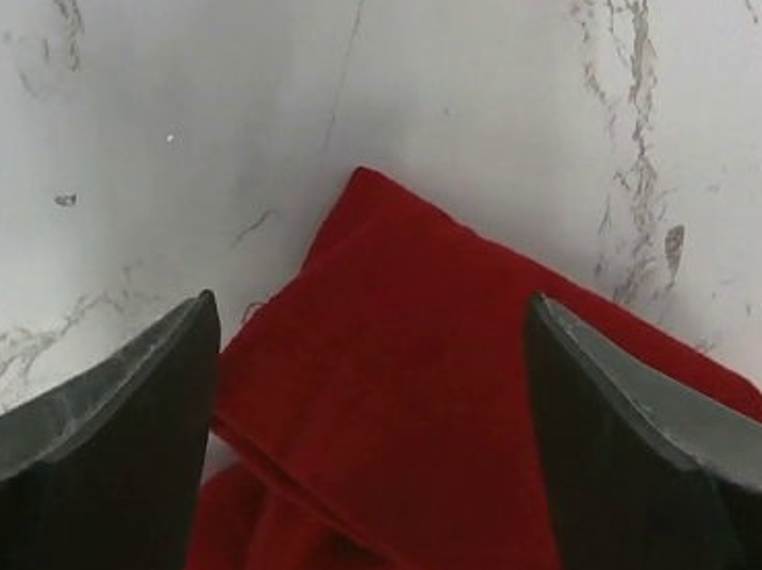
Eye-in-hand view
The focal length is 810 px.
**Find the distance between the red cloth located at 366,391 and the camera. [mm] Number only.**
167

